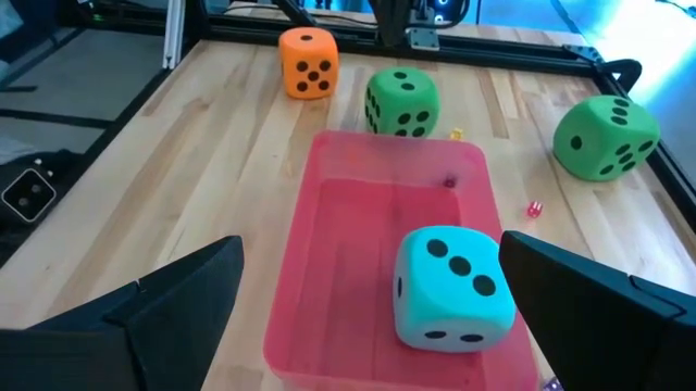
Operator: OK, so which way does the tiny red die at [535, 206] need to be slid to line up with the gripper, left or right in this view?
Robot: left
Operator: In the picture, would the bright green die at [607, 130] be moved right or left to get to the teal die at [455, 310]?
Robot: left
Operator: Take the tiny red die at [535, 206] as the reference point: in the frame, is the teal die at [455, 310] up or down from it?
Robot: down
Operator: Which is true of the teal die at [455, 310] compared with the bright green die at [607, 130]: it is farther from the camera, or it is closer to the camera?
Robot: closer
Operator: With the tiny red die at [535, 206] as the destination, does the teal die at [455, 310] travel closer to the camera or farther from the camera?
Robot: farther
